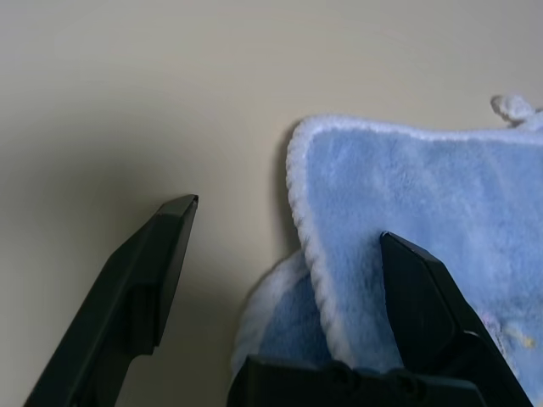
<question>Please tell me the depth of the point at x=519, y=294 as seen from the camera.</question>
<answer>Somewhere near 15.9 centimetres.</answer>
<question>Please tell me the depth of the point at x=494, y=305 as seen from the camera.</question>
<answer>Somewhere near 15.5 centimetres.</answer>
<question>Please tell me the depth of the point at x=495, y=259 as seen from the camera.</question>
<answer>Somewhere near 16.2 centimetres.</answer>
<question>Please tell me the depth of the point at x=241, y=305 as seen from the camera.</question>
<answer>Somewhere near 12.9 centimetres.</answer>
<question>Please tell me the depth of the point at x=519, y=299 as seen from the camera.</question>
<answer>Somewhere near 15.8 centimetres.</answer>
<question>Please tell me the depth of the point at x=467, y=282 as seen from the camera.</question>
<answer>Somewhere near 15.5 centimetres.</answer>
